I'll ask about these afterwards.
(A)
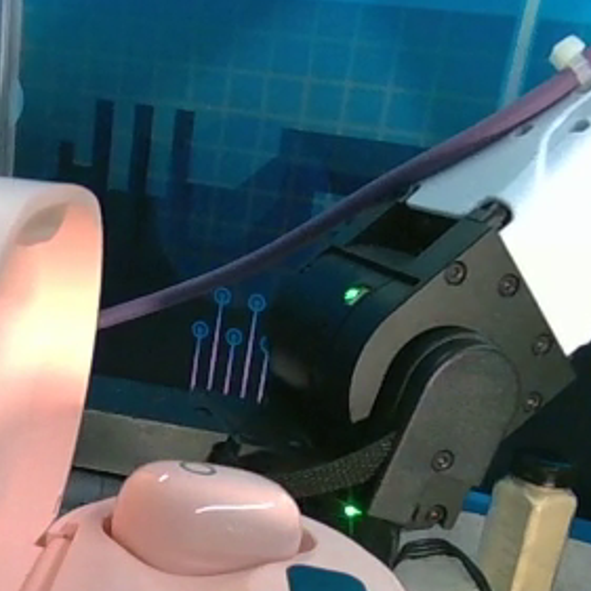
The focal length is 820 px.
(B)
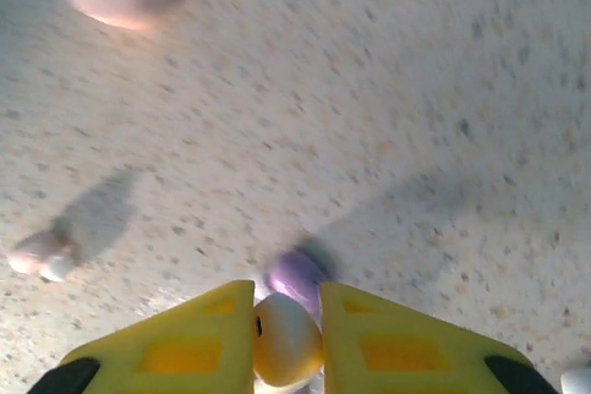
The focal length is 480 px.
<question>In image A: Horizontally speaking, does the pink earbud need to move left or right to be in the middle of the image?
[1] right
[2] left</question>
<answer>[1]</answer>
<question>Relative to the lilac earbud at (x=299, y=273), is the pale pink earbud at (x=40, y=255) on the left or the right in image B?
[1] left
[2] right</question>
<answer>[1]</answer>
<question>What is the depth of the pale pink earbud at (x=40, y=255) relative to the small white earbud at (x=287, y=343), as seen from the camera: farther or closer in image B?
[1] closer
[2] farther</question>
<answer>[2]</answer>
